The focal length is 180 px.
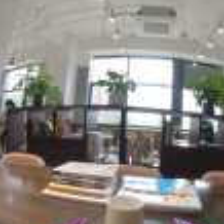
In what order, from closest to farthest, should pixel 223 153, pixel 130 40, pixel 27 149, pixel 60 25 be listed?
pixel 223 153
pixel 27 149
pixel 60 25
pixel 130 40

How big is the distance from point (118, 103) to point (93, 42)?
17.830 ft

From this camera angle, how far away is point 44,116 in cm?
234.6

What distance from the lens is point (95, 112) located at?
7.127 ft

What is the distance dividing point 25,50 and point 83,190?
785.7cm

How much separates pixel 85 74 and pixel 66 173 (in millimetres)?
6598

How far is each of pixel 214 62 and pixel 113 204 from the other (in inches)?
270.14

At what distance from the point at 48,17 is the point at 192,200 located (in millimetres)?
5794

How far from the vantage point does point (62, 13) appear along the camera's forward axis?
179.74 inches

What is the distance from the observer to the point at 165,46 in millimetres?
5941

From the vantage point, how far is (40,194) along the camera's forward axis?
56.3 cm

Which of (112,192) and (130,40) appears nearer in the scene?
(112,192)

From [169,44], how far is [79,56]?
3499 millimetres

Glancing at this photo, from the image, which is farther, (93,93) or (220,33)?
(93,93)

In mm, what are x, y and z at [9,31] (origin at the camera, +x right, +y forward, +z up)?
(-2178, 3039, 1844)

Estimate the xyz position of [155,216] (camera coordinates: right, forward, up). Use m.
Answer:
(0.121, 0.438, -0.294)

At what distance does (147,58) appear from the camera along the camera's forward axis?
260.60 inches

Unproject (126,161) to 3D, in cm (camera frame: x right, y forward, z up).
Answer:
(13.7, 168.4, -47.1)

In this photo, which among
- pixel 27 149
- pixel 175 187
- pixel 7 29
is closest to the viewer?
pixel 175 187

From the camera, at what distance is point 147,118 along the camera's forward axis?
6129 mm

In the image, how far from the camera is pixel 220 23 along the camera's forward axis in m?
2.63

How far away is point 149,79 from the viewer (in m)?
6.54

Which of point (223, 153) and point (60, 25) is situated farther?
point (60, 25)
